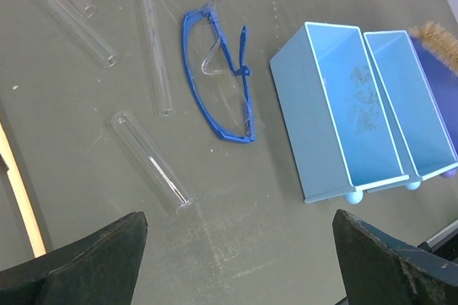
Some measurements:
### How far from the tips of my gripper is the purple-blue bin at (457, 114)?
(A) 0.814 m
(B) 0.403 m
(C) 1.644 m
B

### Need the left-right offset of the small brush wrt the fingertips.
(A) right by 0.226 m
(B) left by 0.226 m
A

### How far does the small brush lie from the point of view of this shot?
(A) 0.372 m
(B) 0.105 m
(C) 0.198 m
(D) 0.056 m
A

